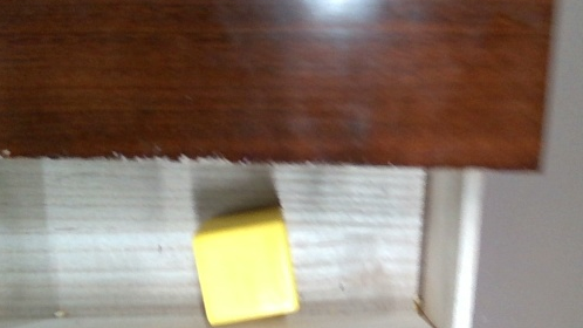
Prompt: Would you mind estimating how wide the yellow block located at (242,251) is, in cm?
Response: 5.4

